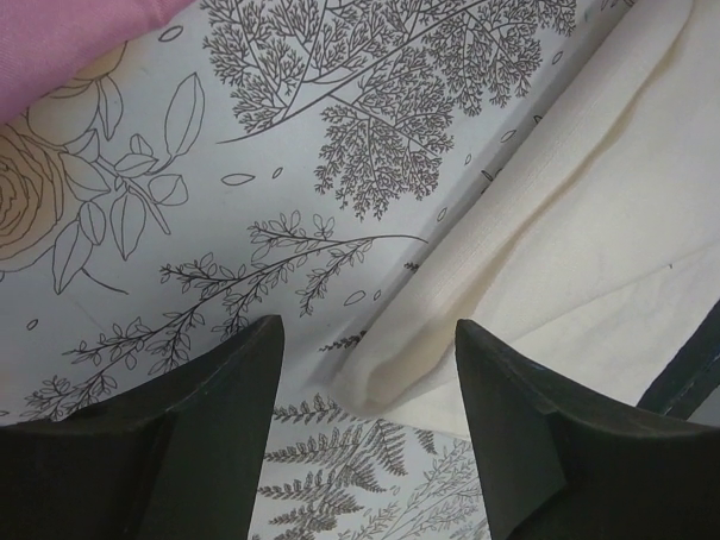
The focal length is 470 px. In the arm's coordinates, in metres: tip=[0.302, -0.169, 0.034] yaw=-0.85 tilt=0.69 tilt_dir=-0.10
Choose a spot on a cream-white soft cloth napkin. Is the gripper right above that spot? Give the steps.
Cream-white soft cloth napkin: at (617, 226)
Going straight down, the gripper lands at: (341, 306)
Offset right in the image ≈ 0.135 m
Offset up in the image ≈ 0.009 m
Image right, in the arm's axes = (cos(yaw), sin(yaw)) = (cos(-0.85), sin(-0.85)) = (0.660, -0.751)
Image up, in the arm's axes = (-sin(yaw), cos(yaw)) = (0.751, 0.660)
Move = offset right × image right + offset up × image up = 0.135 × (0.660, -0.751) + 0.009 × (0.751, 0.660) = (0.096, -0.095) m
Target = tip + move = (0.302, -0.169) + (0.096, -0.095) = (0.398, -0.264) m
Distance to move = √(0.096² + (-0.095)²) = 0.135 m
Lined up (within 0.02 m)? 0.135 ≥ 0.02, so no
